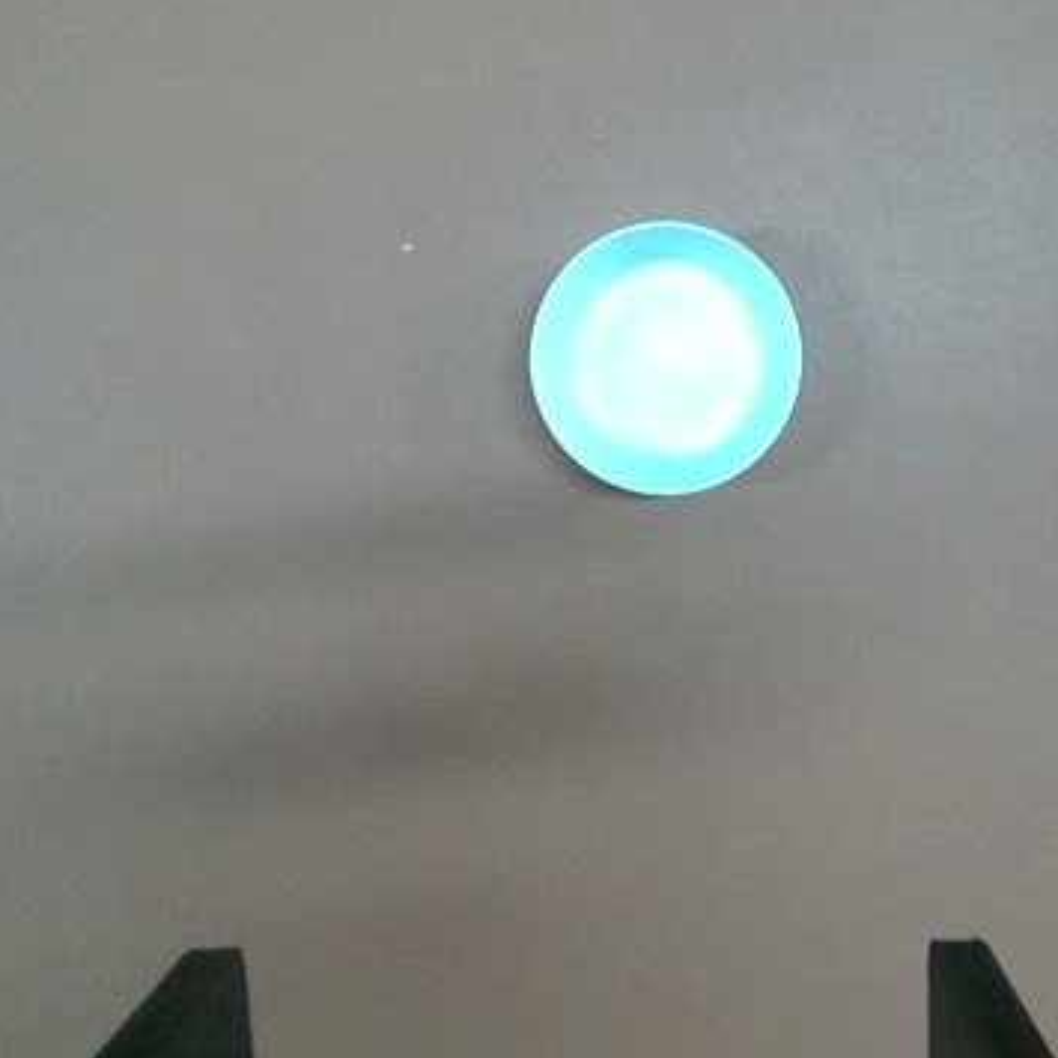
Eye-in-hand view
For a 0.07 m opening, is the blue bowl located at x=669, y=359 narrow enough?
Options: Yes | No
No
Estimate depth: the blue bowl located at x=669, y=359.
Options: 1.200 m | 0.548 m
0.548 m
